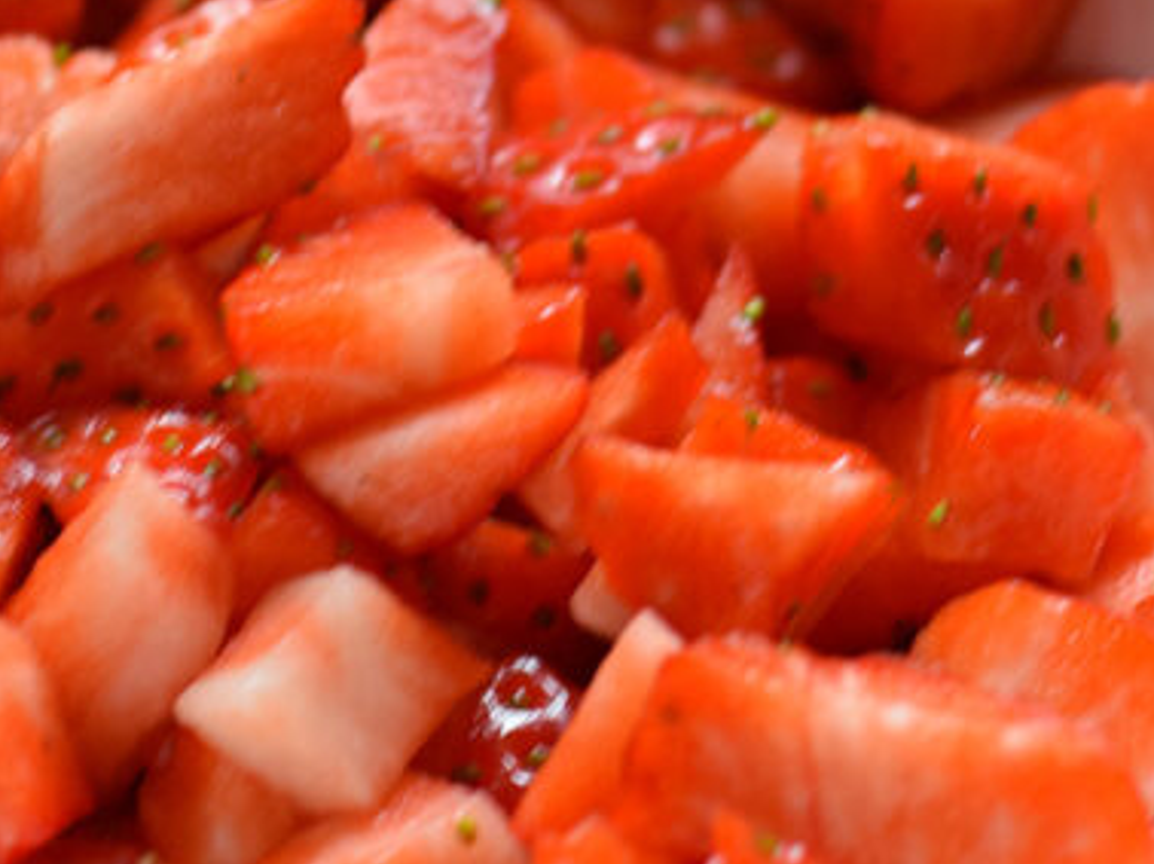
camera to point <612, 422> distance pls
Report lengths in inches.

11.7in

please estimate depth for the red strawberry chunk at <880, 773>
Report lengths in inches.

10.5in

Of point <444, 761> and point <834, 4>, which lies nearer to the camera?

point <444, 761>

